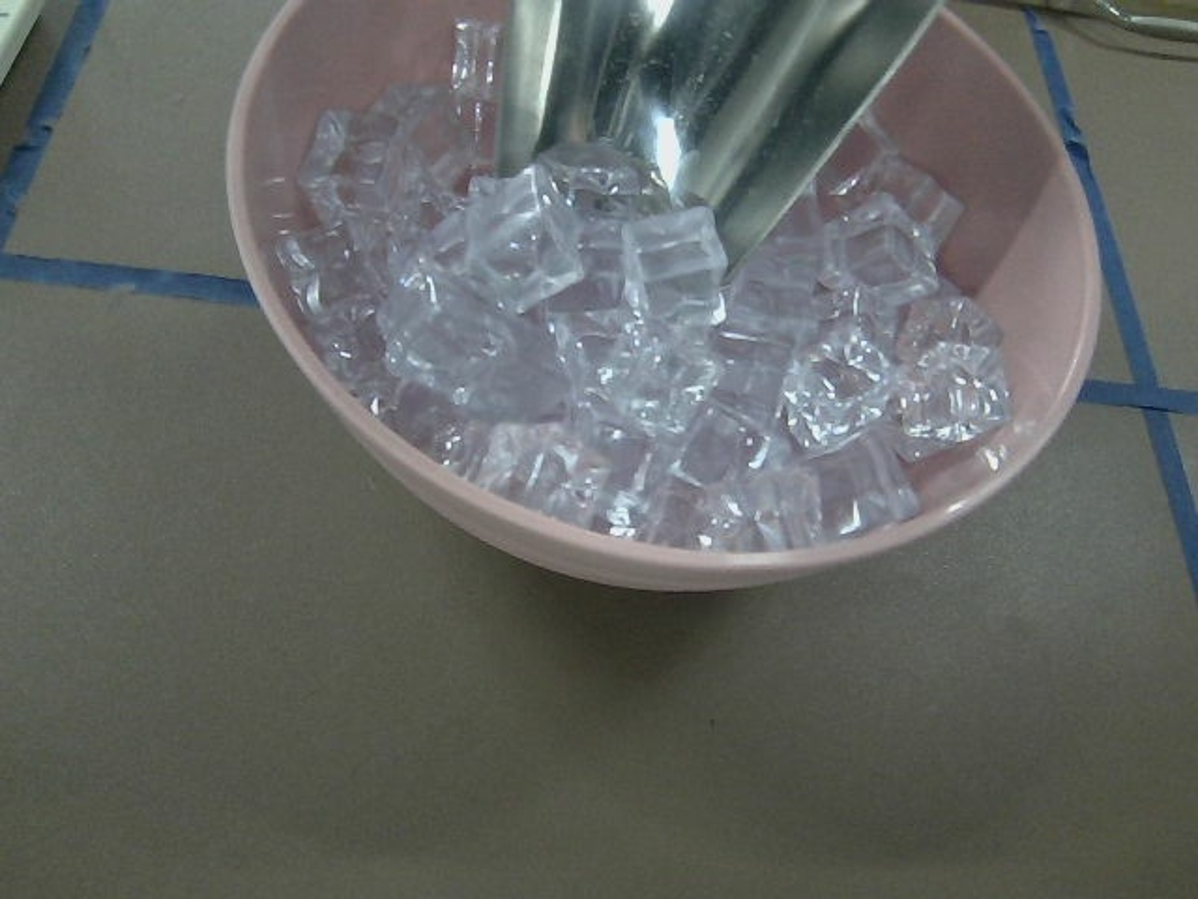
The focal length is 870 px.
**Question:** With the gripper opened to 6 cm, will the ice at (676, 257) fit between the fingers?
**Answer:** yes

